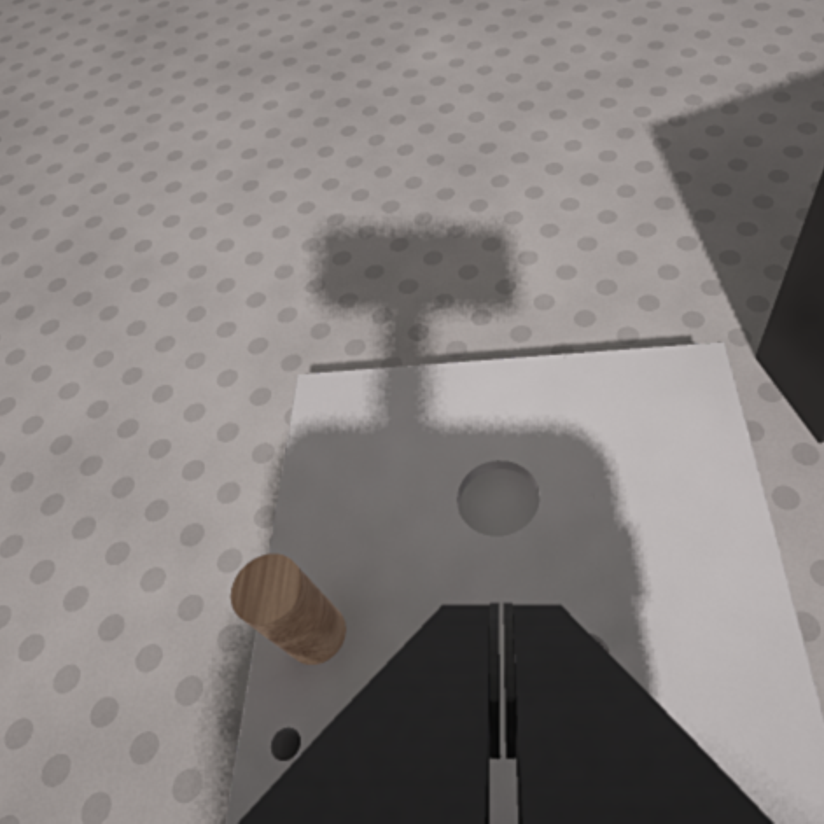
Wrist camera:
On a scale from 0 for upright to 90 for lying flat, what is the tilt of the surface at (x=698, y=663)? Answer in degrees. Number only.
90

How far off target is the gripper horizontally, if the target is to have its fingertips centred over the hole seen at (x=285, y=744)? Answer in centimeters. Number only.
5.4

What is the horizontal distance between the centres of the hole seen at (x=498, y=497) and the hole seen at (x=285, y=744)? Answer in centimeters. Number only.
7.5

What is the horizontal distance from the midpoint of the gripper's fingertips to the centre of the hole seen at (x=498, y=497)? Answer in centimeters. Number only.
5.0

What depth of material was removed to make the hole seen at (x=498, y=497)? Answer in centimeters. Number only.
0.5

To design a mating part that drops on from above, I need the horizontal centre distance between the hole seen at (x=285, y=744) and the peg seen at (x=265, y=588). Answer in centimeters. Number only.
2.4

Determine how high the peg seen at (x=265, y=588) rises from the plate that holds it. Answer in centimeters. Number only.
3.3

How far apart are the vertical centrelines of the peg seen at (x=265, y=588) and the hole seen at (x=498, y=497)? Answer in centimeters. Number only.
5.6

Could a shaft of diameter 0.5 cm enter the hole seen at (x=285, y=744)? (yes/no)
yes

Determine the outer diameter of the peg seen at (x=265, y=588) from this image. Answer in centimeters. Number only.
1.5

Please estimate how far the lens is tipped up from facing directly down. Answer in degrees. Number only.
35

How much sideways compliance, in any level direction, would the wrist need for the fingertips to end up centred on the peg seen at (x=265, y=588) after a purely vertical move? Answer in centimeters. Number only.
5.2

